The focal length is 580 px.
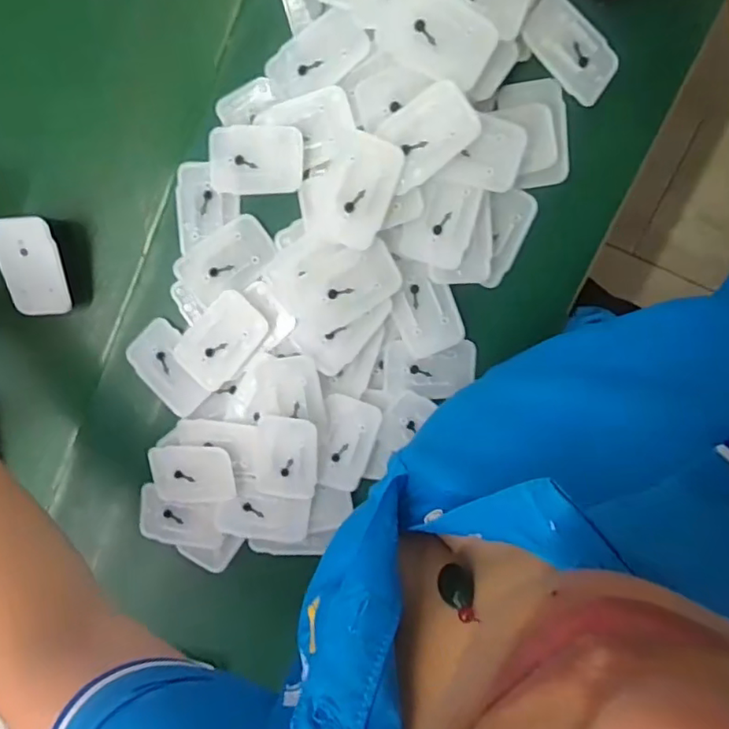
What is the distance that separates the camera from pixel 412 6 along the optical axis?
351 mm

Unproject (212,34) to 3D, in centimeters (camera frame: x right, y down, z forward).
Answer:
(-10.7, -23.2, 40.3)

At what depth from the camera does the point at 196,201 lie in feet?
1.350

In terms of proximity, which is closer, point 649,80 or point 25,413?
point 649,80

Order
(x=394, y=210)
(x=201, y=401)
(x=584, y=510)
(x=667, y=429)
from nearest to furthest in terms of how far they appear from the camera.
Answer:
(x=584, y=510)
(x=667, y=429)
(x=394, y=210)
(x=201, y=401)

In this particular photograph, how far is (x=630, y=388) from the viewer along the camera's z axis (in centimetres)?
24.4

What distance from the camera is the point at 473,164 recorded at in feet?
1.240

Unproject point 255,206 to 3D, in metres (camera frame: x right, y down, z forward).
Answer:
(-0.078, -0.113, 0.411)

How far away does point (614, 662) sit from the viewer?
0.289 ft

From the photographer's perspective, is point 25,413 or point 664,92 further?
point 25,413

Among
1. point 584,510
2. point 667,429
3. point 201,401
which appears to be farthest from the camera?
point 201,401

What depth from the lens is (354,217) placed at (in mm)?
374

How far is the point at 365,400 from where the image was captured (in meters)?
0.420

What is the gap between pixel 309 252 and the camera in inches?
15.36

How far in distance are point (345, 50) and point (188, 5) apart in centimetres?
12.2

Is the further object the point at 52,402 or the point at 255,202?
the point at 52,402

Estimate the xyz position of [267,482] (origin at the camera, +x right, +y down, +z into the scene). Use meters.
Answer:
(-0.071, 0.086, 0.424)

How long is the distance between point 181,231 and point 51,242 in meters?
0.088

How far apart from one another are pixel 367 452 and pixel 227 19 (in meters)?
0.321

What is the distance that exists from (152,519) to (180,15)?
1.214ft

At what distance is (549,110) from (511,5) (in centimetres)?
7.0

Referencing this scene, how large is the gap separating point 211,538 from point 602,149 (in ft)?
1.312

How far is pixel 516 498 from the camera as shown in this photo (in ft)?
0.666
